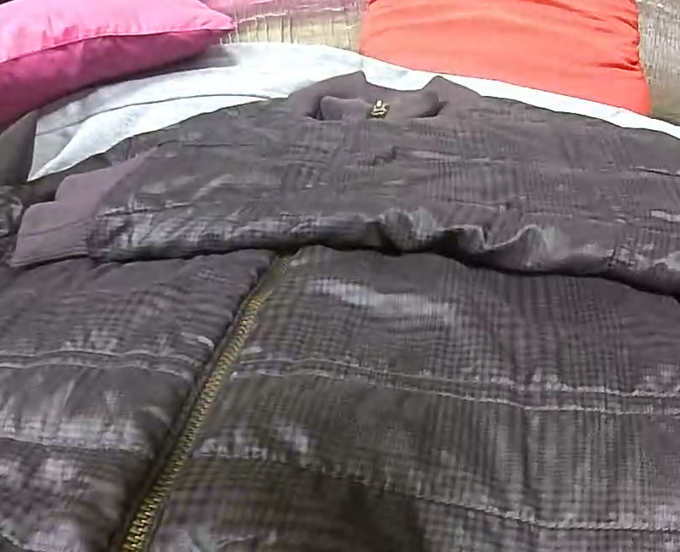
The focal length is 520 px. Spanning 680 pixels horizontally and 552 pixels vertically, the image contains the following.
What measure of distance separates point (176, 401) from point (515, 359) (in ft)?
0.33

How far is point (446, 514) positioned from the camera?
0.10 meters

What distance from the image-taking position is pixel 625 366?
0.14 meters

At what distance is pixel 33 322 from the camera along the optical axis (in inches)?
7.72

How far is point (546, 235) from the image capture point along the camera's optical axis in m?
0.19

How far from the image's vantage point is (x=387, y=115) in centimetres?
38.4

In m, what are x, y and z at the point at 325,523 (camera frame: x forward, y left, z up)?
(0.103, 0.003, -0.053)

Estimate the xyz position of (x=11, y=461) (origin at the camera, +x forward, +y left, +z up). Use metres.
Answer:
(0.129, 0.101, -0.050)

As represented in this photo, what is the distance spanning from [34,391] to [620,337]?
19.7cm

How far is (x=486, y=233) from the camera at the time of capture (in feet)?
0.63

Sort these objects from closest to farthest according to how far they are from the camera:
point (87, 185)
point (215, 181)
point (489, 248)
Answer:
point (489, 248) → point (215, 181) → point (87, 185)

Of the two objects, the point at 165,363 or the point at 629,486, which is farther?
the point at 165,363

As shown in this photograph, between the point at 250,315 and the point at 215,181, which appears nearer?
the point at 250,315

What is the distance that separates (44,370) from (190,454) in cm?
8.2

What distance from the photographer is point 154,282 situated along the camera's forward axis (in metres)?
0.20

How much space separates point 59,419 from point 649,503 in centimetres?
16.8

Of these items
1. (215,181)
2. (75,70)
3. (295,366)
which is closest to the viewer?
(295,366)

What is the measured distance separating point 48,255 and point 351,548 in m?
0.23

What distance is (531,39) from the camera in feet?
1.96

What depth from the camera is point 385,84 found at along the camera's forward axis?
52.9 centimetres

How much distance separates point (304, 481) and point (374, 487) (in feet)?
0.05

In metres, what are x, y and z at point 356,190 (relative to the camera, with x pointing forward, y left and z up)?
(0.223, -0.007, 0.037)

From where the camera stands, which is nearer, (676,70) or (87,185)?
(87,185)
